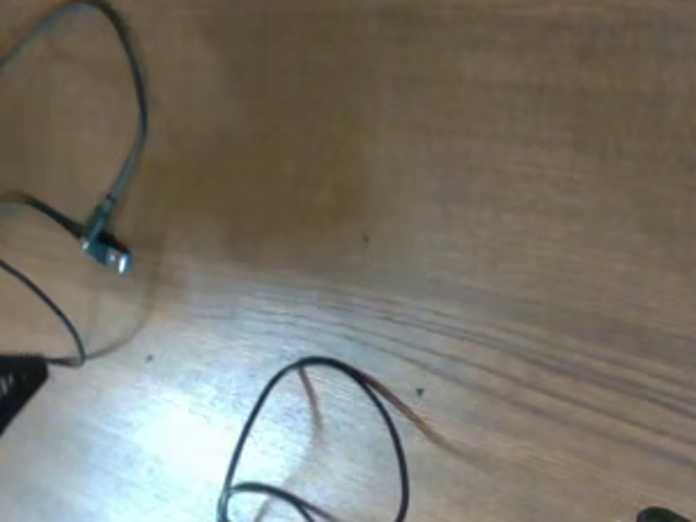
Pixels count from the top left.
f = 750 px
[request] What distance is there between the surface at [669, 40] and the surface at [545, 362]?
1. 134 millimeters 2. 63 millimeters
[reply] 1.
[request] Is the separation between the surface at [104, 408] and the camera under 1000 millimeters?
1. No 2. Yes
[reply] 2.
[request] Pick the farther one: the surface at [444, 226] or the surface at [33, 192].
1. the surface at [33, 192] 2. the surface at [444, 226]
[reply] 1.
[request] I need the actual distance from the surface at [168, 417] to the surface at [104, 408], not the on-screen one.
1. 32 millimeters 2. 63 millimeters 3. 122 millimeters
[reply] 2.
[request] Give the depth of the surface at [168, 417] relative to the camera.
1. 233 millimeters 2. 460 millimeters 3. 118 millimeters 4. 908 millimeters
[reply] 2.
[request] what is distance of the surface at [19, 24] to the camera
1. 331 millimeters 2. 477 millimeters
[reply] 2.
[request] What's the z-distance of the surface at [669, 40] from the camera?
1. 281 millimeters 2. 1316 millimeters 3. 608 millimeters 4. 130 millimeters
[reply] 1.
